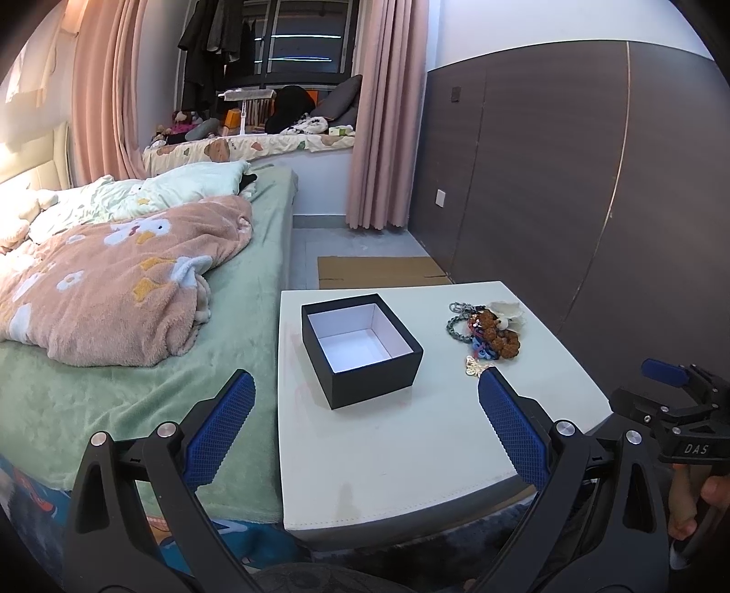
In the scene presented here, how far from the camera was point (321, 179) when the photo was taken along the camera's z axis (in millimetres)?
1781

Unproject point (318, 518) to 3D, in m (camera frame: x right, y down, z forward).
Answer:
(-0.040, 0.193, 0.180)

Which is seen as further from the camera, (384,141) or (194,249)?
(384,141)

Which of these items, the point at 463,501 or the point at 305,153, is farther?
the point at 305,153

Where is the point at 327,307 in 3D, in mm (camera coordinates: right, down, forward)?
(-47, 19, 355)

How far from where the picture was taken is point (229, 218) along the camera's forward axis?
2.060 feet

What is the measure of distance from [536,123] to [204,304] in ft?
3.71

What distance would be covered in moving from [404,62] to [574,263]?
4.966ft

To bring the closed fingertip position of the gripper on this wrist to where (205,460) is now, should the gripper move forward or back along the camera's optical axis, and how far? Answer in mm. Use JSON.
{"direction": "back", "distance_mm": 69}

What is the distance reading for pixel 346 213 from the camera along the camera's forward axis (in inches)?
73.11

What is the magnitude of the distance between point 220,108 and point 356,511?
2.81 m

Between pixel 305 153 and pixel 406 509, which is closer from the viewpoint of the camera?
pixel 406 509

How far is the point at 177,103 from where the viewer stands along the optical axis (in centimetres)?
174.8

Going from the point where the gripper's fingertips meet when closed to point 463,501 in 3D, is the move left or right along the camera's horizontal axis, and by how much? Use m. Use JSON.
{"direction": "right", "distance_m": 0.100}

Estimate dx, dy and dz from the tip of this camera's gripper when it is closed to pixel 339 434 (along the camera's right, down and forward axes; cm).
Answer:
(-2.6, 11.0, 12.9)

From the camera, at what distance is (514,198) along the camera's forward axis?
3.070 ft

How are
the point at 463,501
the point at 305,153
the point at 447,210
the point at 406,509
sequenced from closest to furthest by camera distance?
the point at 406,509 → the point at 463,501 → the point at 447,210 → the point at 305,153

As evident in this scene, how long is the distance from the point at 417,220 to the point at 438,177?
402 mm

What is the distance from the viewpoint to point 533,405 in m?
0.08

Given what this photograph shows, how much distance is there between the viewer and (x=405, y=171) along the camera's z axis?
5.651ft

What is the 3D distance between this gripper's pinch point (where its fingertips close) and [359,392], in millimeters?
170

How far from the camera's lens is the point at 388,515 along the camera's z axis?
188 mm

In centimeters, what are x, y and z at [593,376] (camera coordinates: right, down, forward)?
(67.0, 24.6, 59.3)

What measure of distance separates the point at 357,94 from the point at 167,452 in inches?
87.69

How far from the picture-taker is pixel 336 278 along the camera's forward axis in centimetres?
139.8

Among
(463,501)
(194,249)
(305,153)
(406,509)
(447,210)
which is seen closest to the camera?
(406,509)

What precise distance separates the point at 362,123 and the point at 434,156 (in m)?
0.48
